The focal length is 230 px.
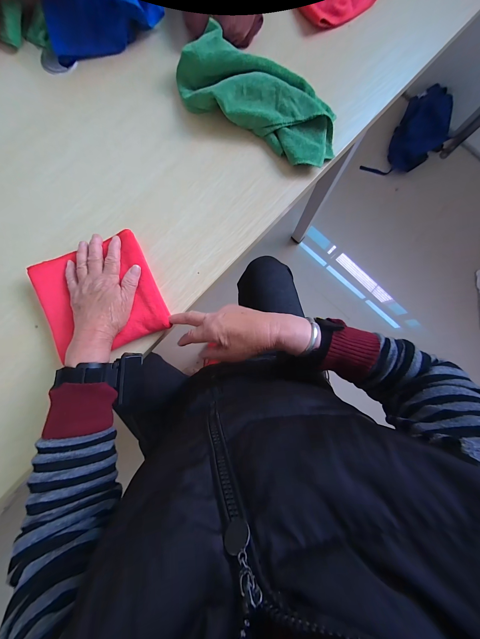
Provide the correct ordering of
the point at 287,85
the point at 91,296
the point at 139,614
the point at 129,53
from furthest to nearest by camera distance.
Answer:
the point at 129,53
the point at 287,85
the point at 91,296
the point at 139,614

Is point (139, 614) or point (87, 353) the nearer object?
point (139, 614)

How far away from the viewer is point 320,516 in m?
0.128

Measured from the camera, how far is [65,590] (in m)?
0.185

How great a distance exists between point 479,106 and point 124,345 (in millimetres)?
2138

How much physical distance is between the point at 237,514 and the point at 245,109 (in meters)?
0.529

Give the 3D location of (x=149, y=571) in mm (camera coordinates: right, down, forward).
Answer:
(-53, 149, 135)

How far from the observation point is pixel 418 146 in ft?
4.240

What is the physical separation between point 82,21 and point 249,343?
64.5 centimetres

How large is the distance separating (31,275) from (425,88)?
2.140 meters

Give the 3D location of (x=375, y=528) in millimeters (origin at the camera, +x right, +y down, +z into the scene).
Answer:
(71, 110, 119)

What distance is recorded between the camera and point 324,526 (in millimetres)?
126

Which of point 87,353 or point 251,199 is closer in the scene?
point 87,353

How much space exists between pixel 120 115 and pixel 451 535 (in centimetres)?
64.6

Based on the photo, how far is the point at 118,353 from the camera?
0.338m

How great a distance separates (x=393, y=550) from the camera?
0.111 m

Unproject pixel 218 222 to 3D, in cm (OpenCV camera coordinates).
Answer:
(-3.6, -16.4, 38.5)

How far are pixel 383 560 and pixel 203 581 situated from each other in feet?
0.307

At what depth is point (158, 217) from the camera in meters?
0.389

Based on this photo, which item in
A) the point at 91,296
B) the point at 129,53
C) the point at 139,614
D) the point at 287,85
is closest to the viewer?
the point at 139,614

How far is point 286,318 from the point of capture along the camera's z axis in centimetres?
29.3

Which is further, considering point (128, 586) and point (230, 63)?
point (230, 63)

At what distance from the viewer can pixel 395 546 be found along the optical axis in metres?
0.112
